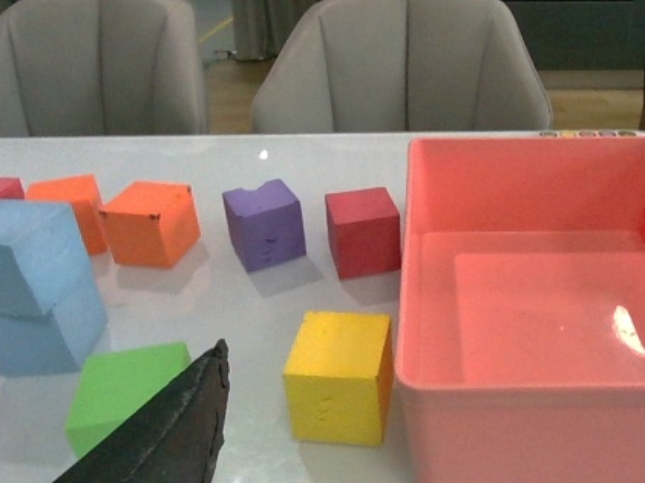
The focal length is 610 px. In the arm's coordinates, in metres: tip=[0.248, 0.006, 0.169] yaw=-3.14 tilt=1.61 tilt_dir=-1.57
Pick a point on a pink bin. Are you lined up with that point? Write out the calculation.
Pink bin: at (589, 434)
Where the gripper would land if it went straight down: below the image
Error right in the image ≈ 0.083 m
Error up in the image ≈ 0.157 m
Image right, in the arm's axes = (cos(yaw), sin(yaw)) = (cos(-3.14), sin(-3.14)) = (-1.000, -0.002)
Image up, in the arm's axes = (-sin(yaw), cos(yaw)) = (0.002, -1.000)
Move = error right * image right + error up * image up = 0.083 * (-1.000, -0.002) + 0.157 * (0.002, -1.000) = (-0.083, -0.157) m
Goal = tip + move = (0.248, 0.006) + (-0.083, -0.157) = (0.165, -0.151) m
Length of the move = sqrt((-0.083)^2 + (-0.157)^2) = 0.178 m
Lined up (within 0.02 m)? 0.178 >= 0.02, so no
